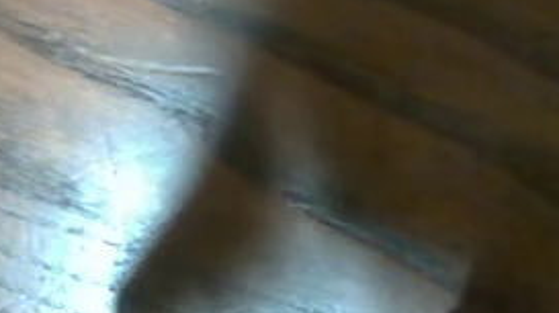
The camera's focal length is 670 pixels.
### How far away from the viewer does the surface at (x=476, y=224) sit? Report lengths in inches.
3.4 inches

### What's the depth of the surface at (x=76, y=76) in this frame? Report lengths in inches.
3.5 inches

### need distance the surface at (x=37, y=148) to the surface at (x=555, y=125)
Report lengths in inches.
2.7 inches

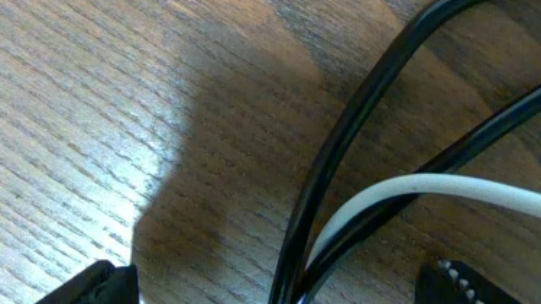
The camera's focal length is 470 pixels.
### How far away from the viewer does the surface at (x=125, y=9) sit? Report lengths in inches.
3.8 inches

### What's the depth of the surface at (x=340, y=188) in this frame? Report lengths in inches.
3.8 inches

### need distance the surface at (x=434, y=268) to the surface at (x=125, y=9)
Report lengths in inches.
3.2 inches

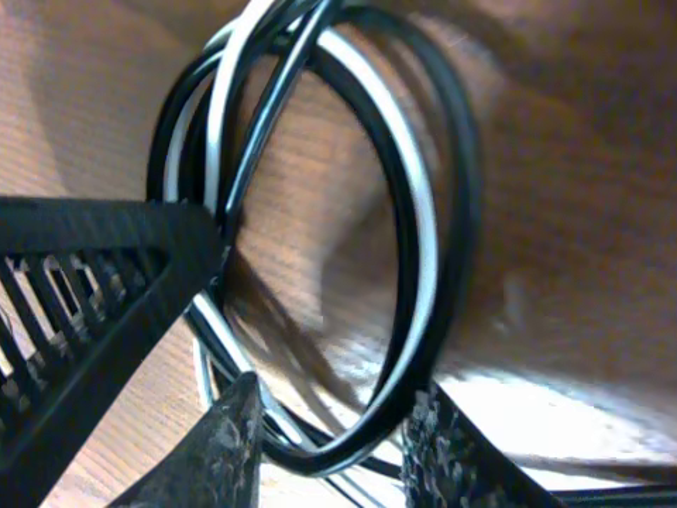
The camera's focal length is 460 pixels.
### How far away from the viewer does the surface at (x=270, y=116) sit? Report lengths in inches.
3.8 inches

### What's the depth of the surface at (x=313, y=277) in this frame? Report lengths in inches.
4.2 inches

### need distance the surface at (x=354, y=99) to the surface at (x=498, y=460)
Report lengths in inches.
2.6 inches

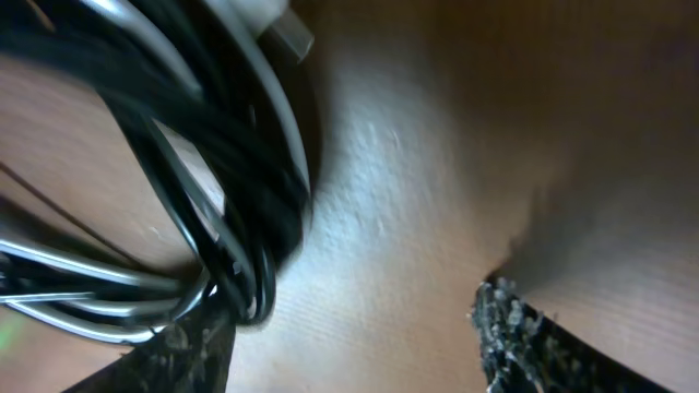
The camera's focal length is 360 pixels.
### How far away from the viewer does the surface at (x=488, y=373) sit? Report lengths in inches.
3.5 inches

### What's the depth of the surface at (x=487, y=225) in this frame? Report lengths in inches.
3.1 inches

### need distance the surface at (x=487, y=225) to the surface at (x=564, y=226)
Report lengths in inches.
0.6 inches

